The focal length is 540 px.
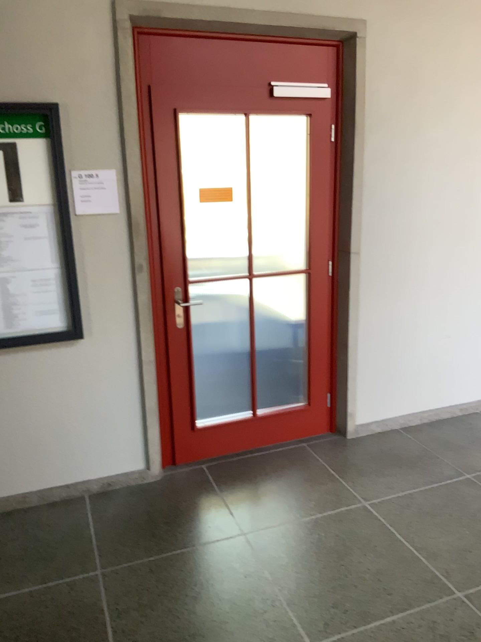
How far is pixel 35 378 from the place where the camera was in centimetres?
275

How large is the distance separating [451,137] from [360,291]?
1094 mm

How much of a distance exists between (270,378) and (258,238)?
2.87 ft

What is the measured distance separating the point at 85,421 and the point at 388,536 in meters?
1.64

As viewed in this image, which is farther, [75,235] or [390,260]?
[390,260]

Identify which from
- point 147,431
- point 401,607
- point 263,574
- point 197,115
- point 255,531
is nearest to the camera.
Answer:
point 401,607

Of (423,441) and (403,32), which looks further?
(423,441)

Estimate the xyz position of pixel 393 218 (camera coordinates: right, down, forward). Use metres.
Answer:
(0.95, -0.59, 3.30)

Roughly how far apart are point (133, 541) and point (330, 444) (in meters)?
1.42

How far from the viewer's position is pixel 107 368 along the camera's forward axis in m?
2.87

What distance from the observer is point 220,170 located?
9.54 feet

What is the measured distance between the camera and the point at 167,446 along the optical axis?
3146mm

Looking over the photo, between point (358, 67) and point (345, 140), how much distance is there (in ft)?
1.27

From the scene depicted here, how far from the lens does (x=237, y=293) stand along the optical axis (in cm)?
309

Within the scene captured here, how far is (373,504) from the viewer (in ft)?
9.06

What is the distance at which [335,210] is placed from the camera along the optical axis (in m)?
3.22

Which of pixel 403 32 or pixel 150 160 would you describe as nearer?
pixel 150 160

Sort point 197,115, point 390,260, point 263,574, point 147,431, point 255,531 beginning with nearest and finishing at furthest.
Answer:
point 263,574 < point 255,531 < point 197,115 < point 147,431 < point 390,260

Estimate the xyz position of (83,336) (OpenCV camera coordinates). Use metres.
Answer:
(-0.81, 0.11, 2.78)

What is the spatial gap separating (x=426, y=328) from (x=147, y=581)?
2326mm

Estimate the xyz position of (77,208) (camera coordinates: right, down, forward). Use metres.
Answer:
(-0.79, -0.52, 2.63)

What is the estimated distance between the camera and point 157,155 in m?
2.74

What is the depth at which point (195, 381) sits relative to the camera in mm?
3133
